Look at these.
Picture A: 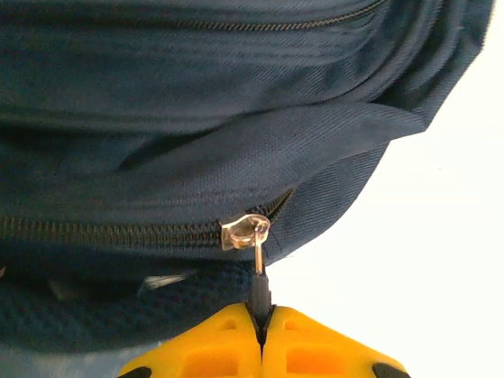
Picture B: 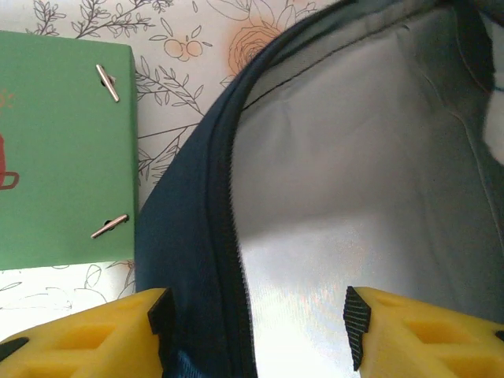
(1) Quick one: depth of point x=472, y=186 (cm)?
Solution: 24.3
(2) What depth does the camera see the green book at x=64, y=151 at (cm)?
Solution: 12.0
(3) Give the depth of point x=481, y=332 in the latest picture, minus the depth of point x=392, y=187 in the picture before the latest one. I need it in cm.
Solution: -11.5
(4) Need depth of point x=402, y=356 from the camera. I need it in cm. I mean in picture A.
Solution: 16.9
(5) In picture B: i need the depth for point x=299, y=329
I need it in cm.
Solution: 17.9
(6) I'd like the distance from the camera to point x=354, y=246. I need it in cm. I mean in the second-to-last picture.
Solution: 17.5
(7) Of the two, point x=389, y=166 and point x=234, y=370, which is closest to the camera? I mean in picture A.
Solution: point x=234, y=370
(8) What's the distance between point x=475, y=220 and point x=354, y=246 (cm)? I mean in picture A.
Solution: 6.5
